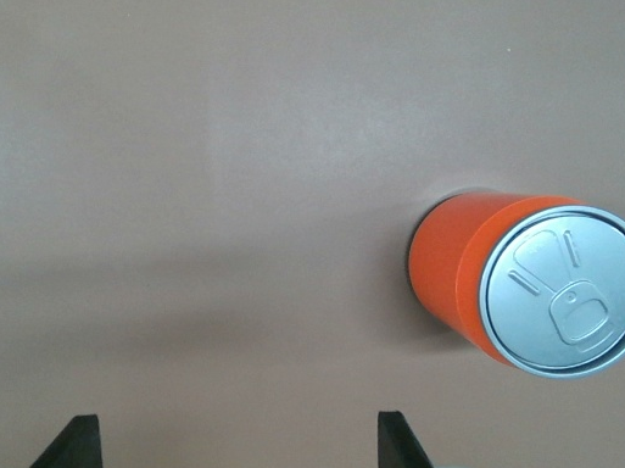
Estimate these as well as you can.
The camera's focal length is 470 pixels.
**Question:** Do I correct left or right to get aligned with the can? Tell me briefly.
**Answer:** Easy: right.

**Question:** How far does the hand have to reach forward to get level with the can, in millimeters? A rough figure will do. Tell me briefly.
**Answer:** I'd say 274 millimeters.

